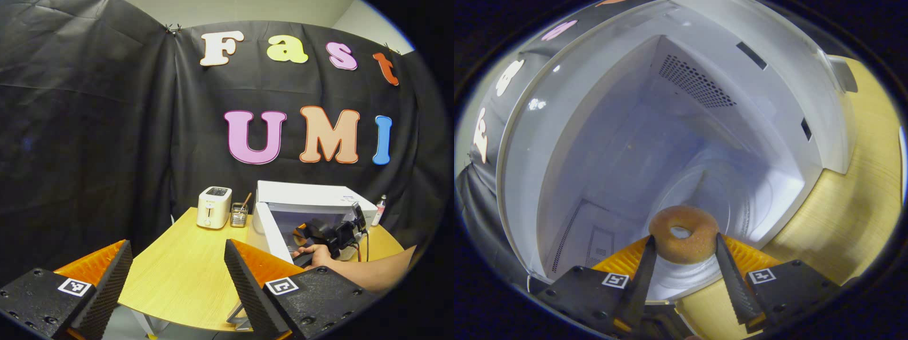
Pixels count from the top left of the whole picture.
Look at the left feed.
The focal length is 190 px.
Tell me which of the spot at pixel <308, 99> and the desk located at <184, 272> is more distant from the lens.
spot at pixel <308, 99>
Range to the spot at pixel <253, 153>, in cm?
86.6
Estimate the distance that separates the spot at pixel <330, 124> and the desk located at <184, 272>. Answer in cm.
88.9
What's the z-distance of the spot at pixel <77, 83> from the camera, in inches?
14.4
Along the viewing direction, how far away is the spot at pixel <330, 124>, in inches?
29.9
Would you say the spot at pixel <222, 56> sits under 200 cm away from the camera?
yes
